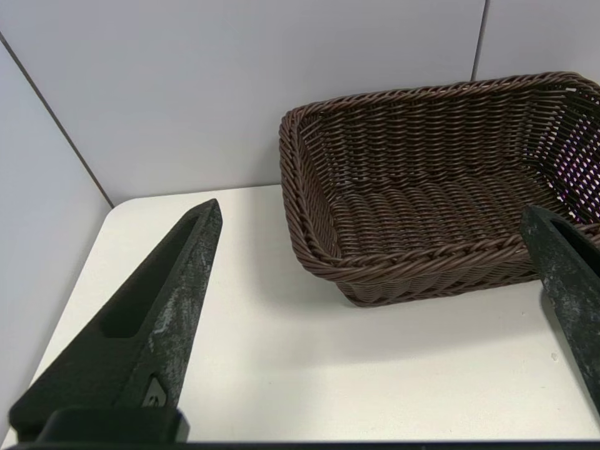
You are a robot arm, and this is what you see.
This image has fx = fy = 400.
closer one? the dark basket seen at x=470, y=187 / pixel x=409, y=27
It's pixel x=409, y=27.
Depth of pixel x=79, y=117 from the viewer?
It's about 16.0 inches away.
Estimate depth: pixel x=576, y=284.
I'd say 3.4 inches.
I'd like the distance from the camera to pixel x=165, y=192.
About 18.8 inches from the camera.
